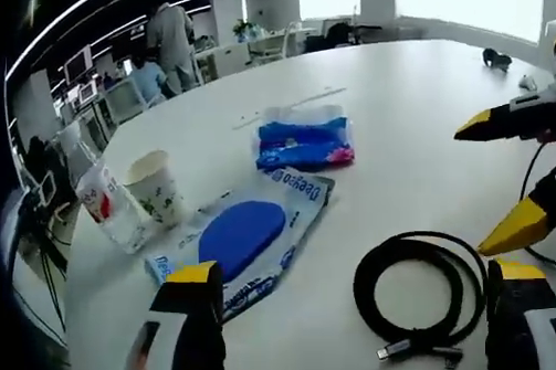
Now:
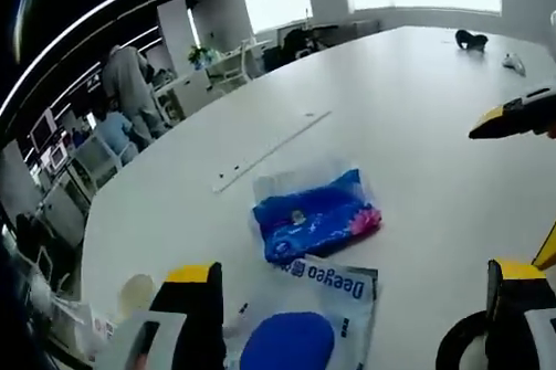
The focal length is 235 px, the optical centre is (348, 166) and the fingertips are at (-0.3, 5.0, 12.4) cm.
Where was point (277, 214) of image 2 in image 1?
[276, 137]
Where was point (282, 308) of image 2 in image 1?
[254, 198]
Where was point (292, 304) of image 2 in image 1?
[263, 196]
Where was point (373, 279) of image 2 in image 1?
[328, 188]
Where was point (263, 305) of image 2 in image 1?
[241, 194]
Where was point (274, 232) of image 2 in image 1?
[269, 149]
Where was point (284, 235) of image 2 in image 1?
[276, 152]
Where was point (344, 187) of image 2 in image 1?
[332, 129]
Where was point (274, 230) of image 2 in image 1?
[270, 148]
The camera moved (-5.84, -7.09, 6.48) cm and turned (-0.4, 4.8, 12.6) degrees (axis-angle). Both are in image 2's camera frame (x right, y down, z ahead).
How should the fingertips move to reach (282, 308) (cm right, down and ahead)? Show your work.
Match in image 1: (254, 198)
Lens distortion: too large to triangulate
Depth by eye ≈ 18.3 cm
Right of the camera ≈ -6.1 cm
Down from the camera ≈ 13.2 cm
From the fingertips = (right, down, depth) − fingertips = (-6.1, 13.2, 18.3) − (-0.3, 5.0, 12.4) = (-5.8, 8.2, 5.9) cm
Would closing now pinch that exact spot? no
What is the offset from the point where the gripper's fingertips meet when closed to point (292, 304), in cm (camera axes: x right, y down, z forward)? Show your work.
Match in image 1: (263, 196)
Lens distortion: too large to triangulate
Depth by eye ≈ 18.8 cm
Right of the camera ≈ -5.2 cm
Down from the camera ≈ 12.9 cm
From the fingertips = (right, down, depth) − fingertips = (-5.2, 12.9, 18.8) − (-0.3, 5.0, 12.4) = (-4.9, 7.9, 6.4) cm
Would closing now pinch that exact spot? no
